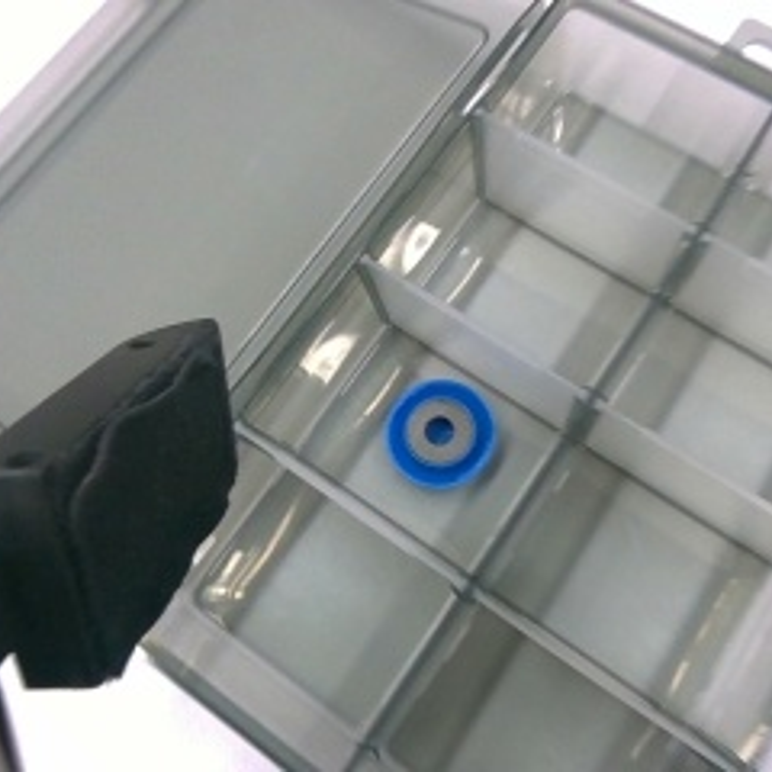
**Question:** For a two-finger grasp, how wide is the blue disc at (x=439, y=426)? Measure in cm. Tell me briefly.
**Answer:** Something like 2.9cm.

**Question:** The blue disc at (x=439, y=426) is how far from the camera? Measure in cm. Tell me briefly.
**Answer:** Its depth is about 19.3cm.

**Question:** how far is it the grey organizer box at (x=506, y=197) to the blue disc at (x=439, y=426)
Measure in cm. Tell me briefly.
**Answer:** It's about 7.0cm.

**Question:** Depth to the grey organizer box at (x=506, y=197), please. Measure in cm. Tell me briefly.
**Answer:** It's 20.5cm away.

